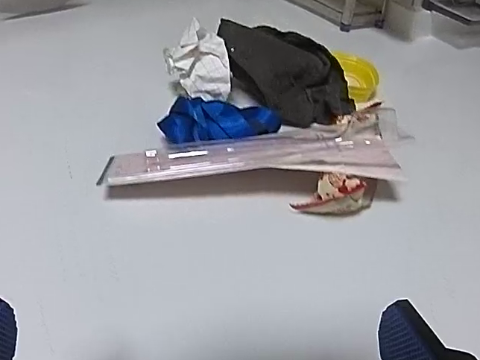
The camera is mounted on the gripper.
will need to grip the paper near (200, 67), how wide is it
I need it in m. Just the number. 0.052
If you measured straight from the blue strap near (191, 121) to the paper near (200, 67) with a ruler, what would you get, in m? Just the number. 0.054
